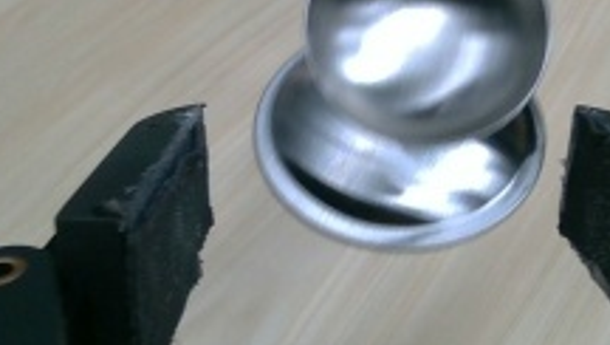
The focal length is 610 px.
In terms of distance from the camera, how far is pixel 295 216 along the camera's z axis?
28.9 centimetres

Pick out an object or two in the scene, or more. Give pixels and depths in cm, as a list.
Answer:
- bowl [331, 156]: 30.1 cm

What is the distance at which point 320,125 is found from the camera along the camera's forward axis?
313mm

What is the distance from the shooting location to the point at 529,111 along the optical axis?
310mm

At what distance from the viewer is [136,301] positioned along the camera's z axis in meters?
0.072

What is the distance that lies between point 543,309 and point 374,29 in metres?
0.150

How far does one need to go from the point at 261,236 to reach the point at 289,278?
0.99 inches

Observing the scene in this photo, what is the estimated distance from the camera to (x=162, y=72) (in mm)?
352

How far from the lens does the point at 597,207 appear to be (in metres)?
0.090

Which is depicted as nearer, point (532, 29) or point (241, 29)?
point (532, 29)

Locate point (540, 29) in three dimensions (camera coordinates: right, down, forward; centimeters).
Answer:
(6.6, -4.0, 16.4)

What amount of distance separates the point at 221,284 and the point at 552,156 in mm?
169

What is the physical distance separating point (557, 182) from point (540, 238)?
0.110 ft

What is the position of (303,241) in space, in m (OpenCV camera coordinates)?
(0.000, 0.031, 0.281)

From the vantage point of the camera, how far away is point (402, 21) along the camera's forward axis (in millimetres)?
171

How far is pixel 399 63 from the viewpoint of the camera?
0.171 meters

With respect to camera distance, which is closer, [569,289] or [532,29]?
[532,29]

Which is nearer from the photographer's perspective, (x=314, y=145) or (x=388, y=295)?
(x=388, y=295)
